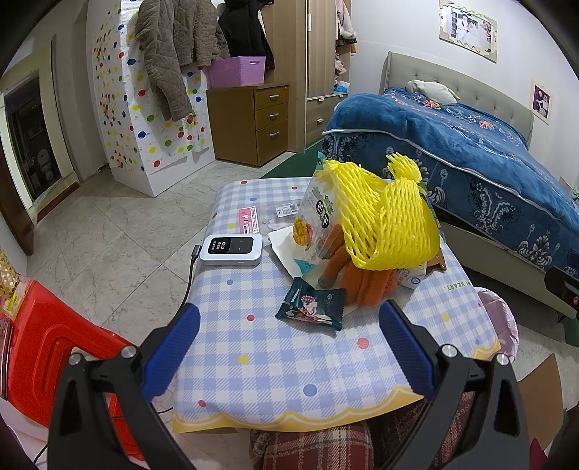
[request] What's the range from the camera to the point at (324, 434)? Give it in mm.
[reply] 177 mm from the camera.
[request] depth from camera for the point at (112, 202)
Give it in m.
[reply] The camera is 1.318 m from the point at (112, 202).
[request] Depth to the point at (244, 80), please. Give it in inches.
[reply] It's roughly 45.1 in from the lens.
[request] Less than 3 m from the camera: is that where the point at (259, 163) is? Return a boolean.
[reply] True
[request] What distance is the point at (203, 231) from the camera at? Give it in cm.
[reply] Maybe 105.0 cm.
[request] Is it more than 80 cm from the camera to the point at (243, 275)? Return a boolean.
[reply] False
